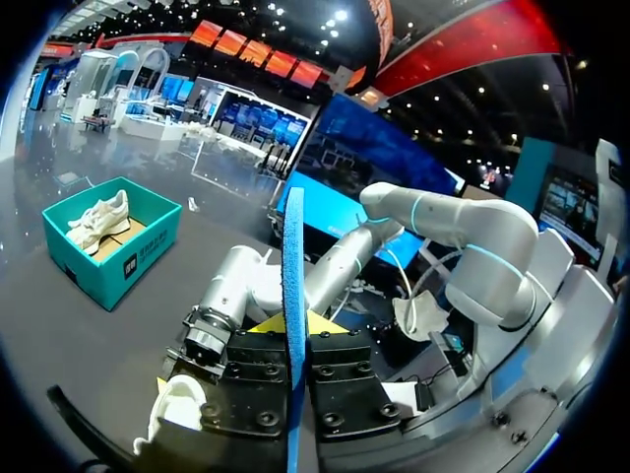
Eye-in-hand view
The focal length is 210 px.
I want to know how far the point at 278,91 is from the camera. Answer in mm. Maybe 5424 millimetres.
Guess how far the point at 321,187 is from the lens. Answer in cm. 221.9 centimetres, roughly.
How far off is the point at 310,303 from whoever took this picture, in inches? I'd say 16.7 inches.
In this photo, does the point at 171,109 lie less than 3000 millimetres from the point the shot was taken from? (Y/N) N.
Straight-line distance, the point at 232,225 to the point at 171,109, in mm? approx 4436 millimetres
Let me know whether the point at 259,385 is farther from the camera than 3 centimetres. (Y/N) Y.
